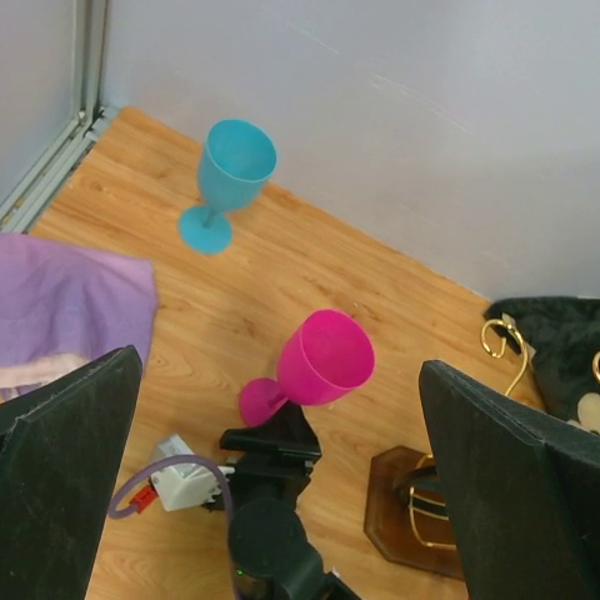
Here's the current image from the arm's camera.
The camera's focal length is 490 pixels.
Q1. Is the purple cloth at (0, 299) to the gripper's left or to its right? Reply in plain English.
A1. The purple cloth lies to the gripper's left.

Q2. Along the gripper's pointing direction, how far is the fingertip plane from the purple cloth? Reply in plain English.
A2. Depth-wise, along the approach, the purple cloth lies in front of the fingers by 23.0 cm.

